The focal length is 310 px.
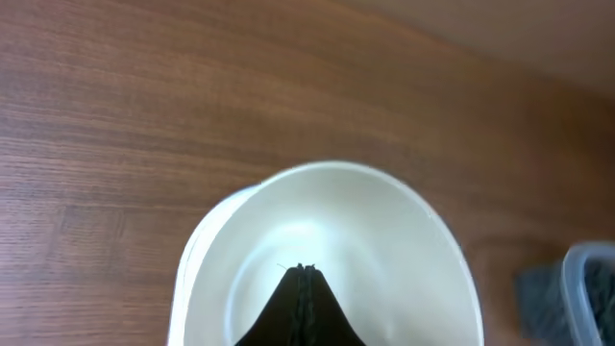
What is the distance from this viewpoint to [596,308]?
0.973ft

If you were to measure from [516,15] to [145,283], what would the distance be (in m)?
0.507

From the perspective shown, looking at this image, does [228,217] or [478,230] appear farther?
[478,230]

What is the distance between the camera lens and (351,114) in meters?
0.332

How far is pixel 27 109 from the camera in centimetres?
22.3

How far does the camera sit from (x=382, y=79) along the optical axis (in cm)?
36.8

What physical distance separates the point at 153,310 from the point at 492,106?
1.522ft

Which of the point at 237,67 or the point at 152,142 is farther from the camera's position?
the point at 237,67

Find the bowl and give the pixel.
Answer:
(385, 239)

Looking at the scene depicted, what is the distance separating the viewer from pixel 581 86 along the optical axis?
1.750 feet

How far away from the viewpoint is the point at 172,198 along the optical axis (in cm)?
24.0

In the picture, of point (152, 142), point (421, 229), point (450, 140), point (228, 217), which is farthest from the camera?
point (450, 140)

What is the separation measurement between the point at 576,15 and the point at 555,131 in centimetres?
16.1

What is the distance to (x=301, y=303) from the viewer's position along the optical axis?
0.073 m

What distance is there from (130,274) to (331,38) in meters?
0.305

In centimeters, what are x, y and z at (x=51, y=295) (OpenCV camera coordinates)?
(-16.2, 7.7, 19.5)

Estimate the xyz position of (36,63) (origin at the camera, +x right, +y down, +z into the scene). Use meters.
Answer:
(-0.206, -0.084, 0.235)

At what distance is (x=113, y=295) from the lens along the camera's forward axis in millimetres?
207
